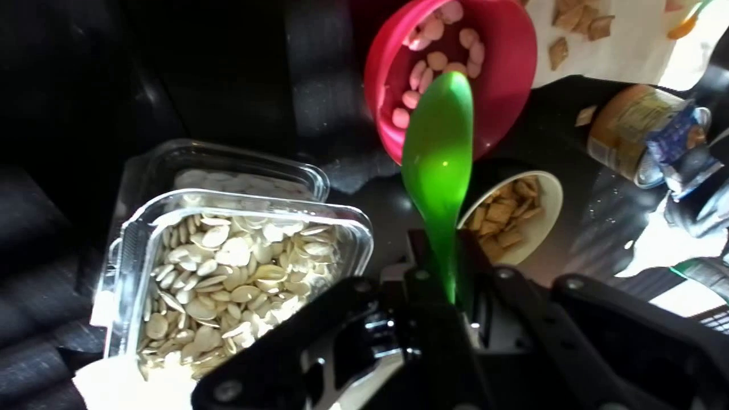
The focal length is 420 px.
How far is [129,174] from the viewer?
0.825 ft

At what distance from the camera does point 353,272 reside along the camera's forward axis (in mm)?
285

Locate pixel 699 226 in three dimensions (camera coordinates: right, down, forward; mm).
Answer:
(443, 25, 560)

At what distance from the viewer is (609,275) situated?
658 mm

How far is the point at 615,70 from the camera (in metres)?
0.378

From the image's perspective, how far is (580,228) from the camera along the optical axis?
533 mm

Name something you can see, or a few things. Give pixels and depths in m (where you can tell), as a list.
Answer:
- green spoon [441, 154]: 0.152 m
- pink bowl [509, 97]: 0.302 m
- transparent bowl [130, 273]

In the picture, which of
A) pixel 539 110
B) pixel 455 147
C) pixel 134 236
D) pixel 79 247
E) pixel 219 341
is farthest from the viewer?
pixel 539 110

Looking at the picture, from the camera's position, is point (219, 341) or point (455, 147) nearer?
point (455, 147)

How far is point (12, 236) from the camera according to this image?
245 mm

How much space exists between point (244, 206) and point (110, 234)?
0.107 metres

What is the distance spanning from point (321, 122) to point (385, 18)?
79 millimetres

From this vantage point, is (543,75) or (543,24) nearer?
(543,24)

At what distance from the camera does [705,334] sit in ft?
0.324

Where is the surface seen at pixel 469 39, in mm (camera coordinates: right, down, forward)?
(71, -119, 294)

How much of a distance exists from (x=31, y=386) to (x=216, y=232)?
209mm

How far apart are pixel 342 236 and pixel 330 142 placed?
0.073 metres

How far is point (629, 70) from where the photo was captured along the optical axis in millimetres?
384
